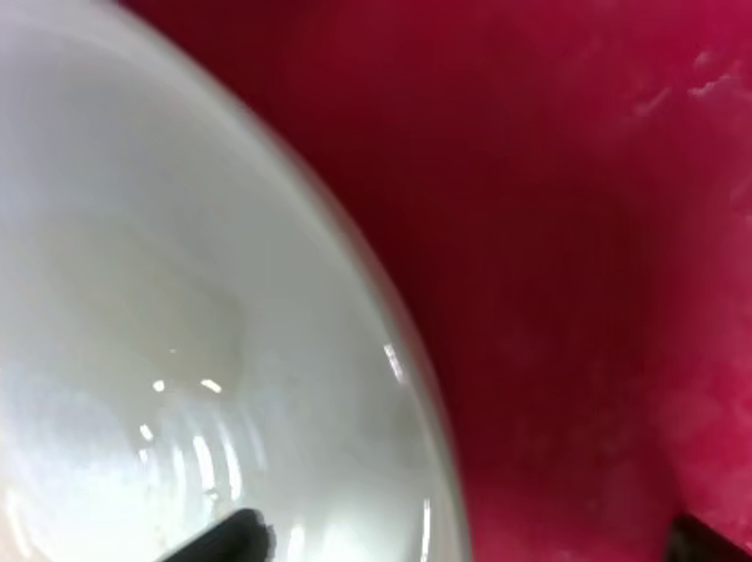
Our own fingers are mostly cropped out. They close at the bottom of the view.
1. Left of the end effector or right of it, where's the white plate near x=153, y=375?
Left
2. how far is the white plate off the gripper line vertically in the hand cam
Up: 1.6 cm
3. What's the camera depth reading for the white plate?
11.3 cm
